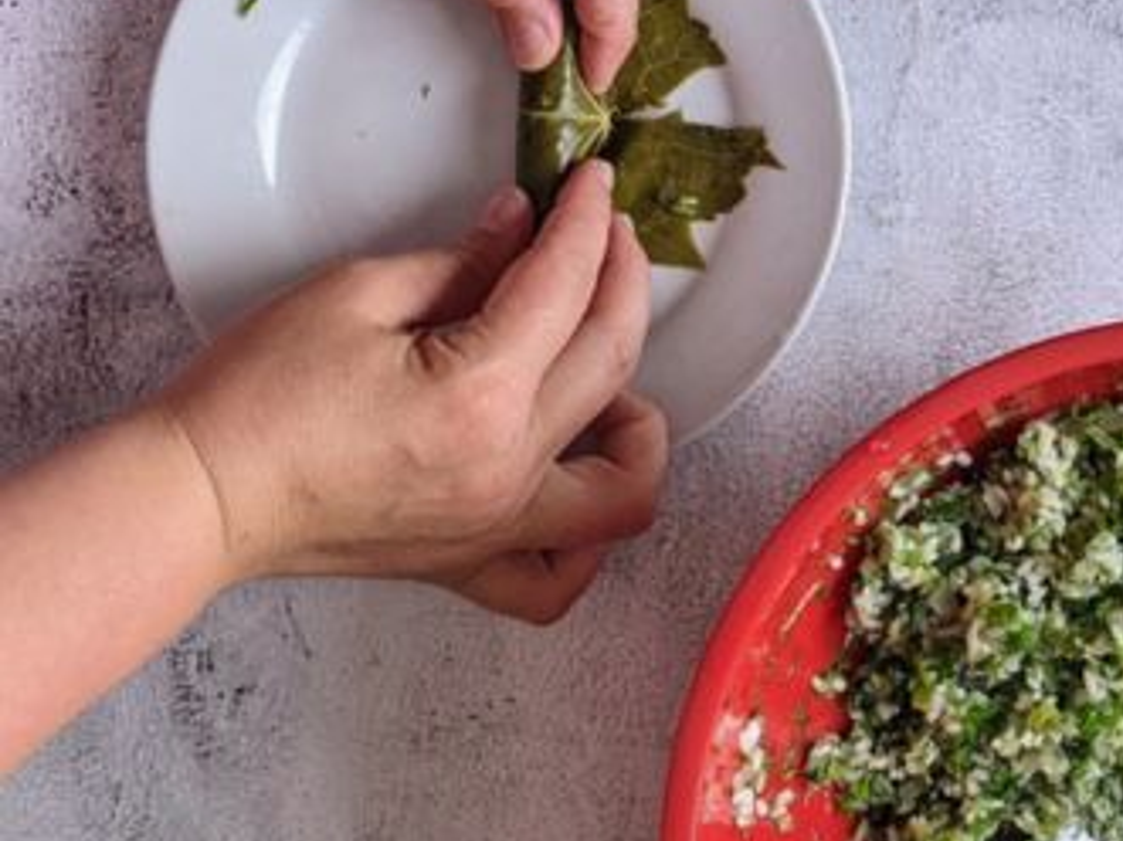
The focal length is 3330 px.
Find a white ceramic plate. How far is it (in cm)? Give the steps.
Position in the image: (439, 116)
Edge pixels: (154, 89), (846, 150)
Size in pixels = sqrt((846 - 154)**2 + (150 - 89)**2) = 695 px
Real size ~ 20.4 cm
Depth = focal length * real size / size in pixels = 3330 * 20.4 / 695 = 97.7 cm
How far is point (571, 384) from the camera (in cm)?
93.8
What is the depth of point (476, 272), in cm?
95.7
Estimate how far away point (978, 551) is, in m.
0.93
